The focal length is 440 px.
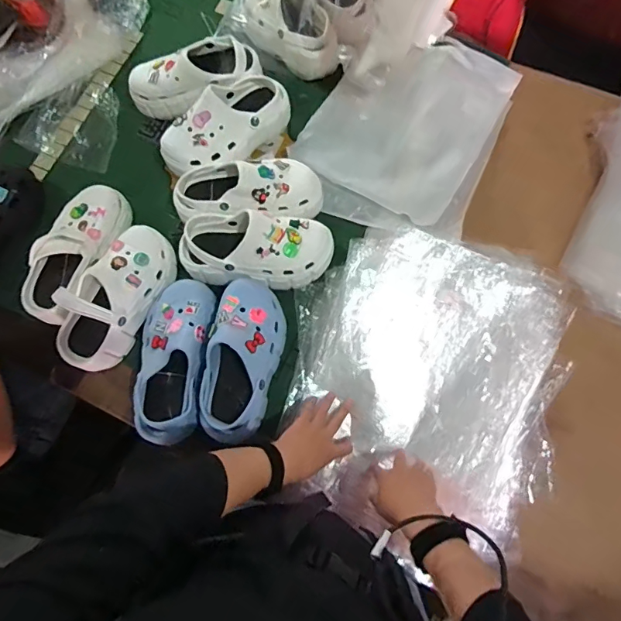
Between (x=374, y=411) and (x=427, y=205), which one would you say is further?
(x=427, y=205)

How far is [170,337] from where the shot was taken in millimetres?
649

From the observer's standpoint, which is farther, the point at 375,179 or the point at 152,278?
the point at 375,179

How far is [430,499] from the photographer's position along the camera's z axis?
55.5 cm

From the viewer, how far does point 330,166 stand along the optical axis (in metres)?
0.806

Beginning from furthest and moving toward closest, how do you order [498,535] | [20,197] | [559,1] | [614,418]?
[559,1] > [20,197] > [614,418] > [498,535]

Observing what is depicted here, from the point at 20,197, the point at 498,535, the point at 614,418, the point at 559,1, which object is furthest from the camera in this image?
the point at 559,1

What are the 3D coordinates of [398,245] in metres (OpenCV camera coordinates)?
(0.141, -0.104, 0.710)

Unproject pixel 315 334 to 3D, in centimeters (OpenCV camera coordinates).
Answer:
(0.8, 3.8, 71.4)

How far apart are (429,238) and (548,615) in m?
0.580

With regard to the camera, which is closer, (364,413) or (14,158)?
(364,413)

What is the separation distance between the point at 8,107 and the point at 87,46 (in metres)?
0.192

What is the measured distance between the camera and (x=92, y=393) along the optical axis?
0.725 m

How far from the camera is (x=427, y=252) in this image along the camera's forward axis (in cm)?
70.7

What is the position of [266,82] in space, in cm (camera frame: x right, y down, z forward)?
(-7.8, -40.8, 79.0)

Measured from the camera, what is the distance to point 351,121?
0.835 meters

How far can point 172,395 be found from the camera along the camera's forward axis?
632 millimetres

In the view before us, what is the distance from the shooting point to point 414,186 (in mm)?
786

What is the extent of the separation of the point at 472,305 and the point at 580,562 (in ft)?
1.321

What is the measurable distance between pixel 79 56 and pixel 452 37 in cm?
72.8

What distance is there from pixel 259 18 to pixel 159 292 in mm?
560

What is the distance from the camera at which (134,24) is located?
901 mm

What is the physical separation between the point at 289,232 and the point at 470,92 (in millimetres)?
465
